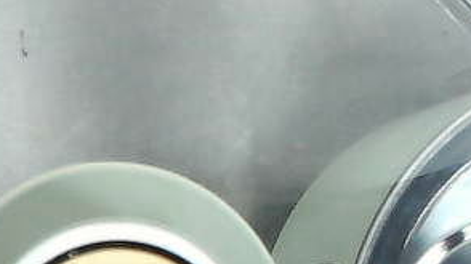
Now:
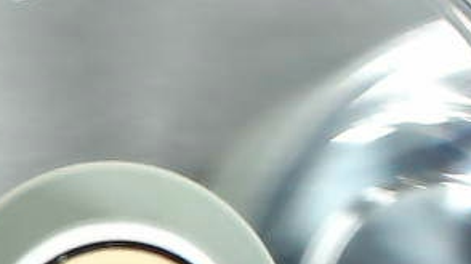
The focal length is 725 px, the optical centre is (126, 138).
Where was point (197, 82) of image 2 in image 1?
[282, 104]
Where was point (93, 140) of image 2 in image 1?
[175, 154]
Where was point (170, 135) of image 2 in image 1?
[252, 155]
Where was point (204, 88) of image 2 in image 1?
[288, 111]
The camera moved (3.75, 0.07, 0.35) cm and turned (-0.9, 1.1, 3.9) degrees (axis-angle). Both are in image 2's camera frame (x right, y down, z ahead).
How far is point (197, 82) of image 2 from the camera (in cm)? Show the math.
In image 1: (282, 104)
Lens distortion: small
With the camera's turn undone = (282, 104) rotated by (0.9, -1.1, -3.9) degrees = (265, 83)
Disparity in x = 265 - 197 = 68 px
Pixels from centre = 265 - 126 = 139 px
Depth = (focal length * move right - pixels from centre * move ahead) / disparity = (725 * 3.75 - 139 * 0.35) / 68 = (2718.75 - 48.65) / 68 = 2670.1 / 68 = 39.3 cm
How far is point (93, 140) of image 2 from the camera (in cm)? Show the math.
In image 1: (175, 154)
Lens distortion: small
With the camera's turn undone = (175, 154) rotated by (0.9, -1.1, -3.9) degrees = (162, 140)
Disparity in x = 162 - 93 = 69 px
Pixels from centre = 162 - 126 = 36 px
Depth = (focal length * move right - pixels from centre * move ahead) / disparity = (725 * 3.75 - 36 * 0.35) / 69 = (2718.75 - 12.6) / 69 = 2706.15 / 69 = 39.2 cm
